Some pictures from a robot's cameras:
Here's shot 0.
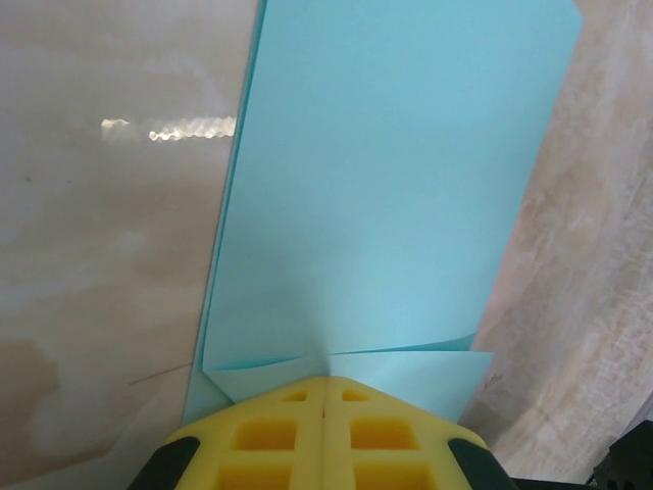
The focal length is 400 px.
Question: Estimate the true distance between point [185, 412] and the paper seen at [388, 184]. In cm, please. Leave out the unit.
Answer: 6.0

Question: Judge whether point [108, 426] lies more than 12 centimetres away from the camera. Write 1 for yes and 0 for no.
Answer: 0

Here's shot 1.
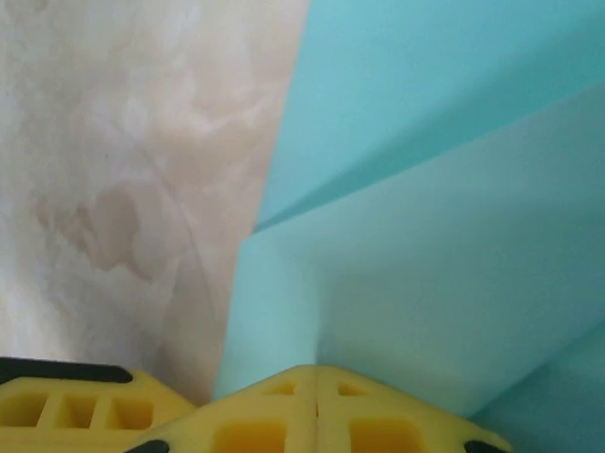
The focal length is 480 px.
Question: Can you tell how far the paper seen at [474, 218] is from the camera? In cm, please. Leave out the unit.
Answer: 6.8

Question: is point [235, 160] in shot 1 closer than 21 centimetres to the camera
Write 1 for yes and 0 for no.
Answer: 1

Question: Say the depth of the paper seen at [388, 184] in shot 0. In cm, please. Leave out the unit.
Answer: 8.6

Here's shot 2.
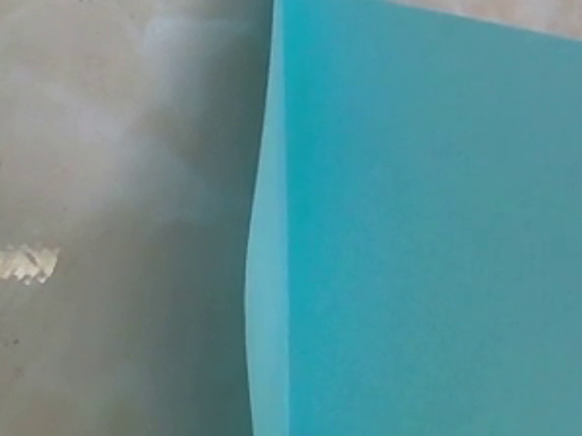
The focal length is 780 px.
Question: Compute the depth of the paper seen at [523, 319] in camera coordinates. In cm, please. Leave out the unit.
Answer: 12.1

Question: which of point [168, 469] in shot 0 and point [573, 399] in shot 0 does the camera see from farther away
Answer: point [573, 399] in shot 0

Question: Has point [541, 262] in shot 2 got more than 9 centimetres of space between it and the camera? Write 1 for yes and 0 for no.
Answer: 1

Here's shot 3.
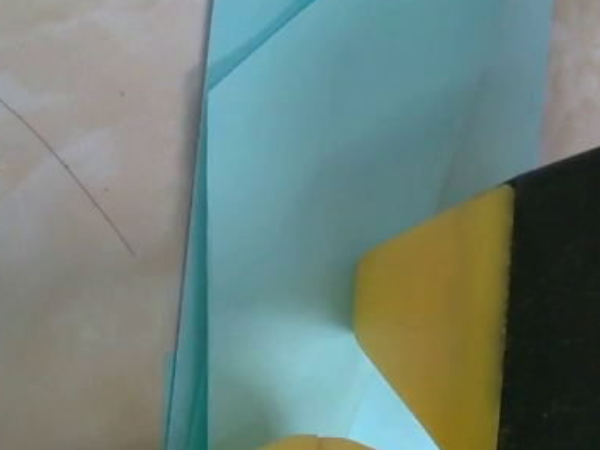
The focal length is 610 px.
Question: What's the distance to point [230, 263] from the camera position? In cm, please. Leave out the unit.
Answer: 9.6

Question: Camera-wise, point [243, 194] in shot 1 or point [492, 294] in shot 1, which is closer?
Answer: point [492, 294] in shot 1

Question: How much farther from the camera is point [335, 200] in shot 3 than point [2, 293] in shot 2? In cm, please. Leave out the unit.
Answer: 2.3

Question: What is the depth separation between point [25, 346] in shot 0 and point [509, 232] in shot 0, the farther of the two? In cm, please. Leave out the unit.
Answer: 7.5

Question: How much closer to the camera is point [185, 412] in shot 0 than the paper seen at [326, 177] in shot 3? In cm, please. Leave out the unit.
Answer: 3.6

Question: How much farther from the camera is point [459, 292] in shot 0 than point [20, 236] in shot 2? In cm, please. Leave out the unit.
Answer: 2.9

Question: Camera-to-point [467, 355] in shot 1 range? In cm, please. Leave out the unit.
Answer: 7.2

